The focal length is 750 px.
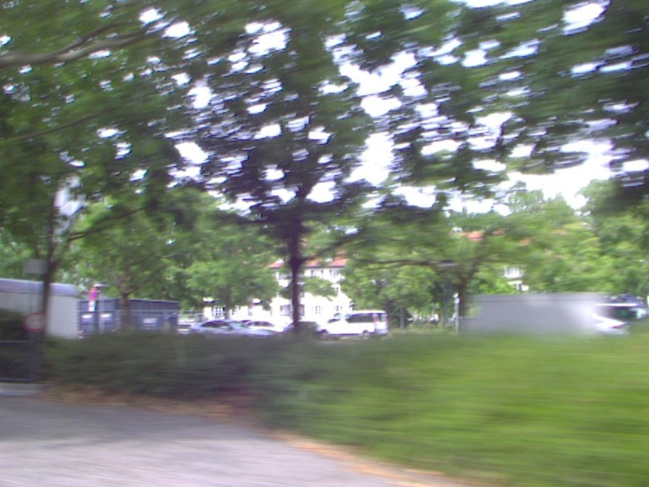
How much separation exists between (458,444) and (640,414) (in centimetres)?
159

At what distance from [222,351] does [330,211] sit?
5475 millimetres

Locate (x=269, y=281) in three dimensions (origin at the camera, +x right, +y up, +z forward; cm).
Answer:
(-317, -208, 4252)

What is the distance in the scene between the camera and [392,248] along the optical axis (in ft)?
81.1

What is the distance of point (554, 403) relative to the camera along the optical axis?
6.09m

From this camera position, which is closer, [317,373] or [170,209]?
[317,373]

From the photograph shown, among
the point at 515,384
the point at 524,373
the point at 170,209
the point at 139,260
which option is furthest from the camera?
the point at 139,260

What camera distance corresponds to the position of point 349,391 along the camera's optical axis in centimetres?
854

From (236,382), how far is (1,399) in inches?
207

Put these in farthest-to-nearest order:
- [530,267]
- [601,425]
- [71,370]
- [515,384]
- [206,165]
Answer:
[530,267], [206,165], [71,370], [515,384], [601,425]

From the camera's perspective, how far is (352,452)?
25.5 feet

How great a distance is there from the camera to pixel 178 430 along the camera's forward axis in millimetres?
9655

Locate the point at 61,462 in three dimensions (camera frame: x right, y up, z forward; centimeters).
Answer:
(-277, -220, 753)

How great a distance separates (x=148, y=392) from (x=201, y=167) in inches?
281

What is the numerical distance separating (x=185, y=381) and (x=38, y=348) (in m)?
7.86

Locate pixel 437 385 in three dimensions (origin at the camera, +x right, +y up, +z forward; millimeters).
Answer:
(1165, -1415, 7732)

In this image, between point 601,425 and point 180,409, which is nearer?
point 601,425

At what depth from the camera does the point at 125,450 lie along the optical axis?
8.19 m

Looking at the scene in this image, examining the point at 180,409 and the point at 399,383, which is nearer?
the point at 399,383

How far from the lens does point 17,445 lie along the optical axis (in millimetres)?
8619

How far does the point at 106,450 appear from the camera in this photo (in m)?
8.30

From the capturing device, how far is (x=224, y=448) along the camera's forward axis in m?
8.28

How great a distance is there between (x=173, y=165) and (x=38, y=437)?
9.42m
